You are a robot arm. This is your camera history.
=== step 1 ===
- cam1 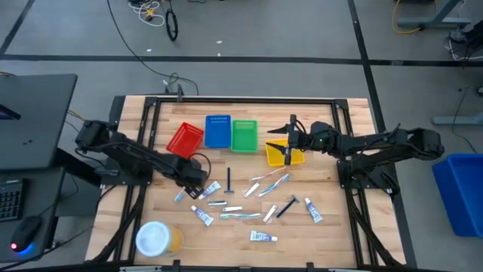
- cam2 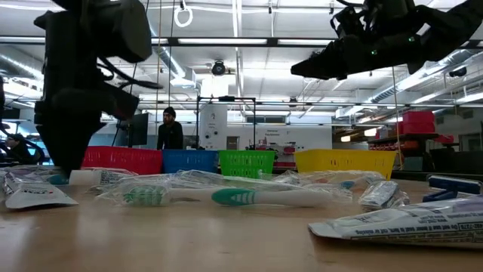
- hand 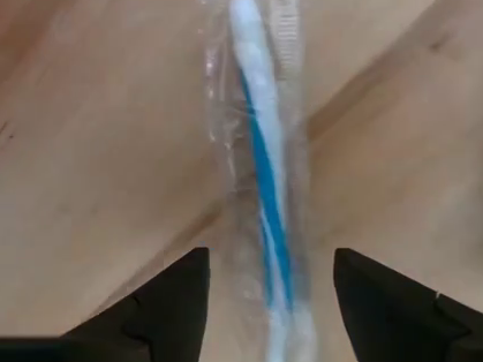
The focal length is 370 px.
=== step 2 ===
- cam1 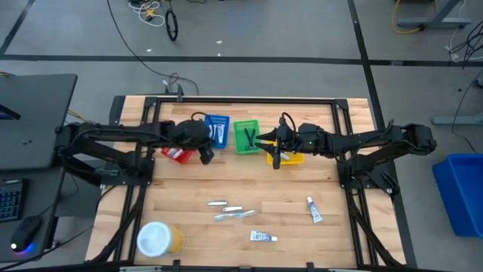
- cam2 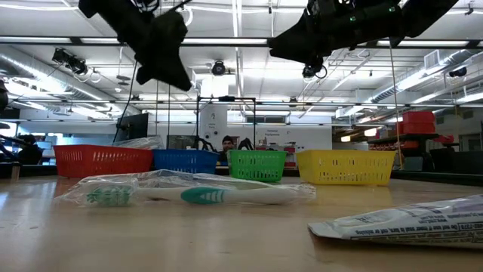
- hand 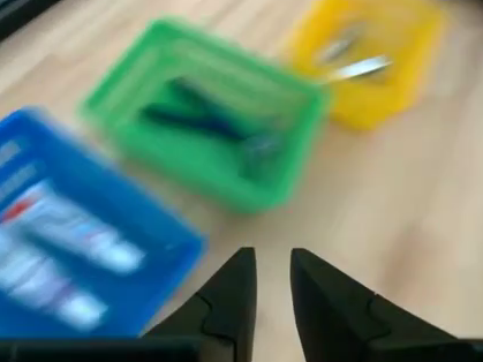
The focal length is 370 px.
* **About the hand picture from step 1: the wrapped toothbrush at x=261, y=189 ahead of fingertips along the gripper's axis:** 0.8 cm
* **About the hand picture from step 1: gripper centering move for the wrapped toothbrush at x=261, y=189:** 0.4 cm left and 2.1 cm up
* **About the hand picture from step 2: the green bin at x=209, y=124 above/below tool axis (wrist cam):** 1.0 cm up
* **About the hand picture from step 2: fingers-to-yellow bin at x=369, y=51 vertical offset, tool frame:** 7.2 cm up
